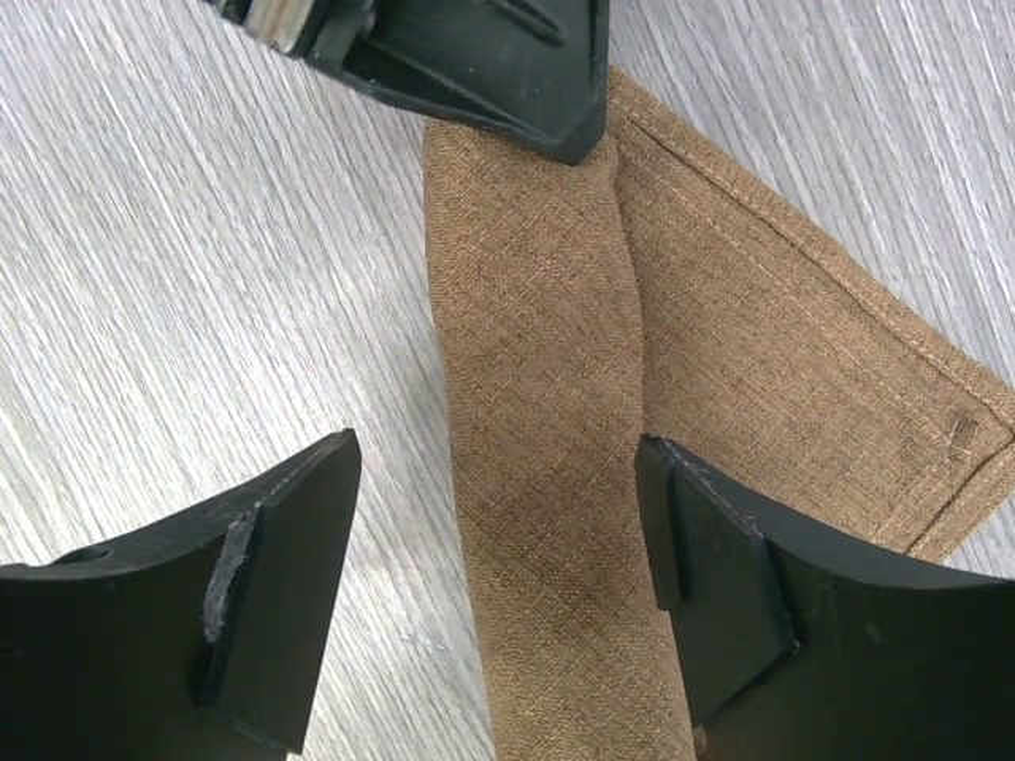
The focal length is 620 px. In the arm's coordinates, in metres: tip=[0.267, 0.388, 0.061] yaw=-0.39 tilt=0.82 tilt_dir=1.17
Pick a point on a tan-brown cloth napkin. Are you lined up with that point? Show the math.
Tan-brown cloth napkin: pixel (631, 292)
Going straight down, the gripper lands at: (498, 443)
Offset right in the image ≈ 0.037 m
Offset up in the image ≈ 0.041 m
Image right, in the arm's axes = (cos(yaw), sin(yaw)) = (cos(-0.39), sin(-0.39)) = (0.925, -0.380)
Image up, in the arm's axes = (-sin(yaw), cos(yaw)) = (0.380, 0.925)
Move = offset right × image right + offset up × image up = 0.037 × (0.925, -0.380) + 0.041 × (0.380, 0.925) = (0.050, 0.024) m
Goal = tip + move = (0.267, 0.388) + (0.050, 0.024) = (0.317, 0.412) m
Length of the move = √(0.050² + 0.024²) = 0.055 m
Lined up (within 0.02 m)? 0.055 ≥ 0.02, so no
